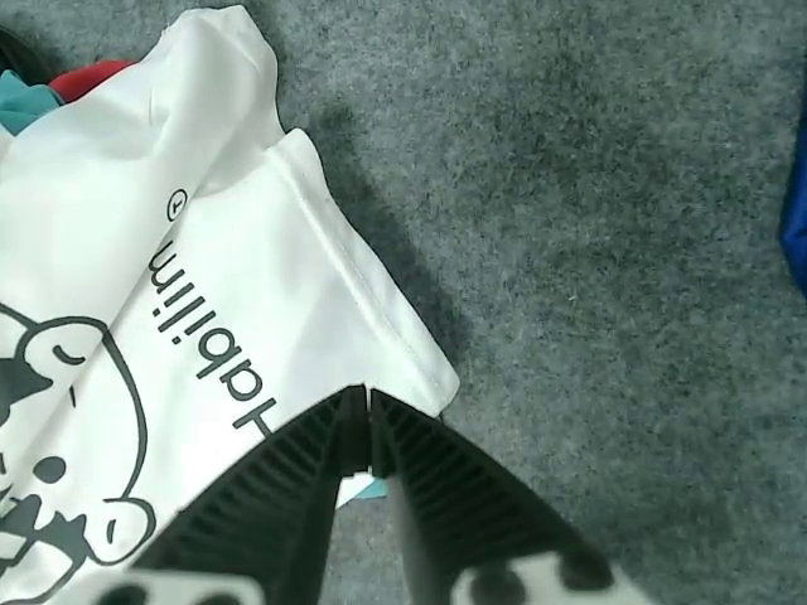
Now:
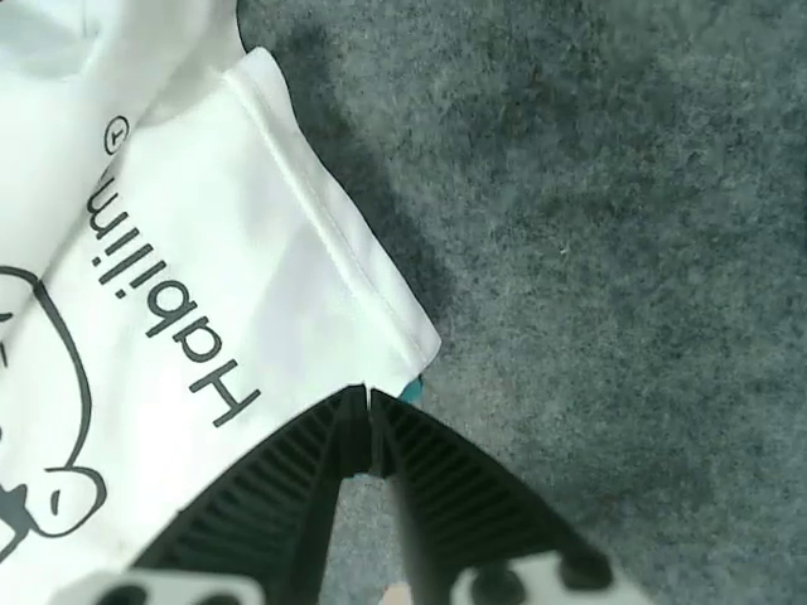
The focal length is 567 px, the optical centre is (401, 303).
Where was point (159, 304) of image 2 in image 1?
[208, 349]
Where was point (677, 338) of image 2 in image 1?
[684, 376]
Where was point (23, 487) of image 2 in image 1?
[83, 517]
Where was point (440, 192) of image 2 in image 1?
[456, 246]
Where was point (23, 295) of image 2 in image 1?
[94, 342]
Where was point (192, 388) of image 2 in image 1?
[235, 425]
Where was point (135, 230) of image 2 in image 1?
[190, 284]
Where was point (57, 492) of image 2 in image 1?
[113, 521]
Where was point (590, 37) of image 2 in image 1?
[586, 109]
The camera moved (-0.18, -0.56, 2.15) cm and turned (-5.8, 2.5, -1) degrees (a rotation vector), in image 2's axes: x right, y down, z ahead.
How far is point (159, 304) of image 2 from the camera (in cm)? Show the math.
Same point in image 1: (208, 349)
Lens distortion: small
Without the rotation = (208, 349) rotated by (5.8, -2.5, 1) degrees = (180, 288)
Parallax in x = 180 - 159 = 21 px
Pixels from centre = 180 - 401 = -221 px
Depth = (focal length * move right - pixels from centre * move ahead) / parallax = (567 * (-0.18) - (-221) * 2.15) / 21 = (-102.06 - (-475.15)) / 21 = 373.09 / 21 = 17.8 cm
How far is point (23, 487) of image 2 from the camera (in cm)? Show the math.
Same point in image 1: (83, 517)
Lens distortion: small
Without the rotation = (83, 517) rotated by (5.8, -2.5, 1) degrees = (57, 452)
Parallax in y = 452 - 487 = -35 px
Pixels from centre = 452 - 303 = 149 px
Depth = (focal length * move down - pixels from centre * move ahead) / parallax = (567 * (-0.56) - 149 * 2.15) / (-35) = (-317.52 - 320.35) / (-35) = -637.87 / (-35) = 18.2 cm
